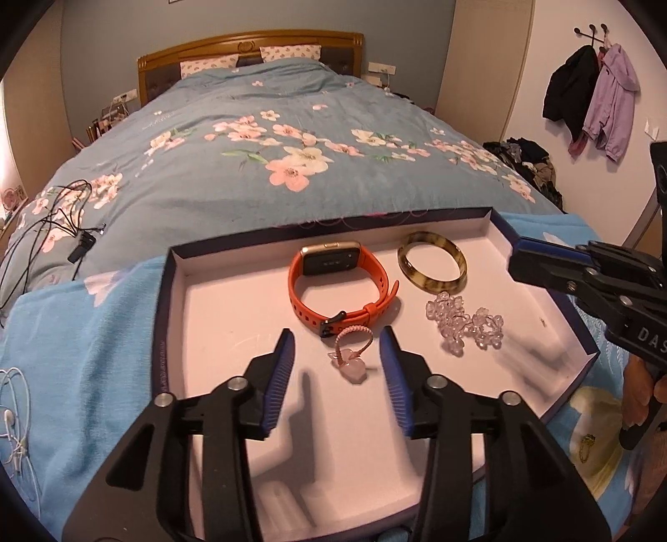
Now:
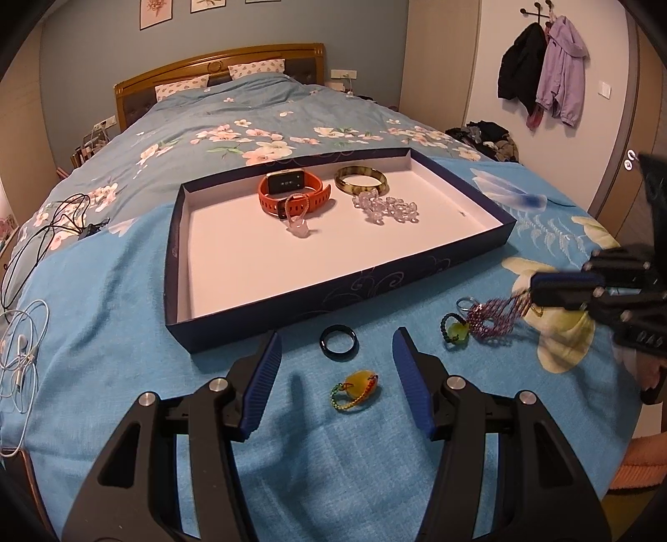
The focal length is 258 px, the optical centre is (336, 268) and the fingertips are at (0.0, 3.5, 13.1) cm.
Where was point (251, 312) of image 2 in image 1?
out of view
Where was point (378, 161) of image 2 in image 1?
[452, 224]
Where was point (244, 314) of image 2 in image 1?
out of view
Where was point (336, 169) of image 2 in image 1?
[401, 235]
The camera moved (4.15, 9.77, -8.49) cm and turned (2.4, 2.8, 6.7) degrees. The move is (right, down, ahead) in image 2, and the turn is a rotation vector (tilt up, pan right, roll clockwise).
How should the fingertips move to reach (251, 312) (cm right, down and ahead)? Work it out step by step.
In image 1: out of view, so can't triangulate
Estimated depth ≈ 13.3 cm
Right of the camera ≈ -4.6 cm
Down from the camera ≈ 2.4 cm
From the fingertips = (right, down, depth) − fingertips = (-4.6, 2.4, 13.3) − (0.0, 3.5, 13.1) = (-4.6, -1.1, 0.2) cm
Is that point where the fingertips would close? maybe
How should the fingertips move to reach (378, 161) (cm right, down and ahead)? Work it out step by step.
In image 1: (452, 224)
Lens distortion: too large to triangulate
Estimated depth ≈ 31.5 cm
Right of the camera ≈ 5.6 cm
Down from the camera ≈ -14.2 cm
From the fingertips = (right, down, depth) − fingertips = (5.6, -14.2, 31.5) − (0.0, 3.5, 13.1) = (5.6, -17.7, 18.4) cm
Is that point where the fingertips would close? no
